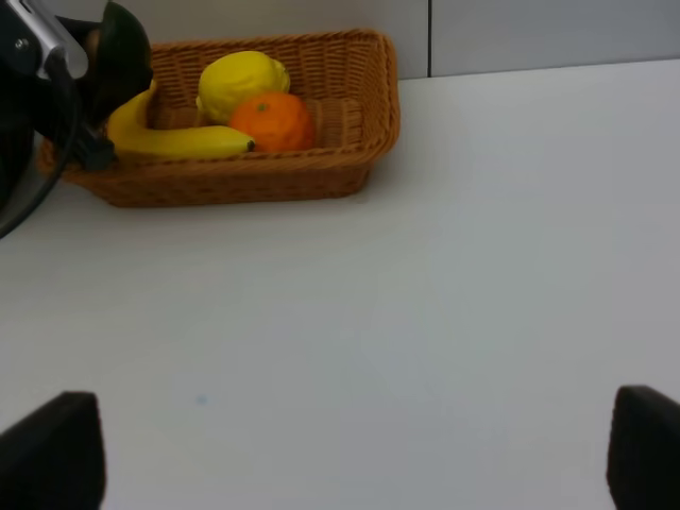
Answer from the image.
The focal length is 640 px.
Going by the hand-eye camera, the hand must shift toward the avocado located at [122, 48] up.
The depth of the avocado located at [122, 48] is 0.447 m.
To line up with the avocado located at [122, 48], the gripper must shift left.
